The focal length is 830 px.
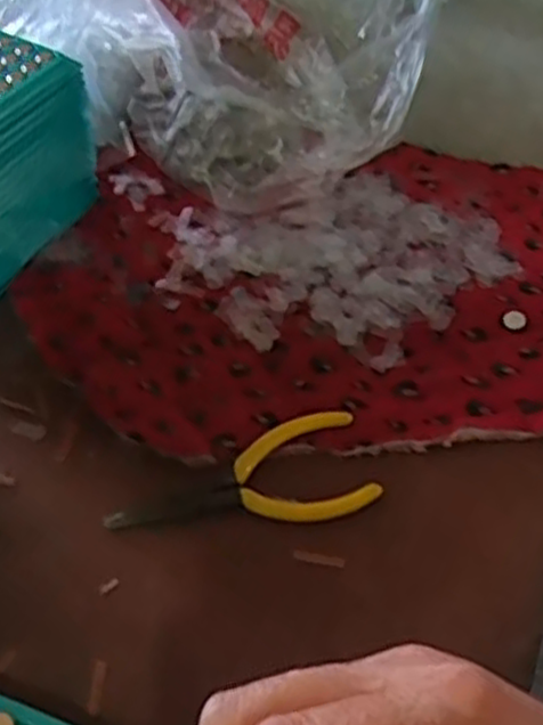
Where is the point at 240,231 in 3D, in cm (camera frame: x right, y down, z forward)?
(-1.9, -8.0, 50.1)

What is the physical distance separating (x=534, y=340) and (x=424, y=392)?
69 millimetres

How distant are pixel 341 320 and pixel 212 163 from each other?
5.68 inches

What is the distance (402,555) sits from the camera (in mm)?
371

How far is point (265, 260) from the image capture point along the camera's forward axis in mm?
481

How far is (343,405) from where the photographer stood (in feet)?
1.345

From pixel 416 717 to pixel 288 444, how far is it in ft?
0.674

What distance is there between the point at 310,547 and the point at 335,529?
0.048 ft

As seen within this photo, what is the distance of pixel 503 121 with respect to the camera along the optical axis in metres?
0.529

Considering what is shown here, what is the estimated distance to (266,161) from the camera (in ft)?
1.697

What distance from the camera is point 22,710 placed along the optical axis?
1.020ft

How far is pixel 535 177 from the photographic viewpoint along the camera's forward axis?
0.533 m

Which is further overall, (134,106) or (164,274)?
(134,106)

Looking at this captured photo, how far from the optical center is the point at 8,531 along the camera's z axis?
38.6 centimetres

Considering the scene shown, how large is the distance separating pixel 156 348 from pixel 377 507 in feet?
0.472

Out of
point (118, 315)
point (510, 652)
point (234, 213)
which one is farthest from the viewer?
point (234, 213)

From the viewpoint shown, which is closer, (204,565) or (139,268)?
(204,565)

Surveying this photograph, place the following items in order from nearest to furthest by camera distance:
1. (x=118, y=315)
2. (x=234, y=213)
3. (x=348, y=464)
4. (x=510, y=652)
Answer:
(x=510, y=652), (x=348, y=464), (x=118, y=315), (x=234, y=213)

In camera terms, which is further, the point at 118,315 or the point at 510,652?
the point at 118,315

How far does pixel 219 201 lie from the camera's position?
0.517 meters

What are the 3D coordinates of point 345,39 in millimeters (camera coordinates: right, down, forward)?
(47, -205, 514)

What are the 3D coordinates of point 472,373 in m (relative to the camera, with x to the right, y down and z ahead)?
(0.102, 0.005, 0.424)

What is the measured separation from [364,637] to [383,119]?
0.303 metres
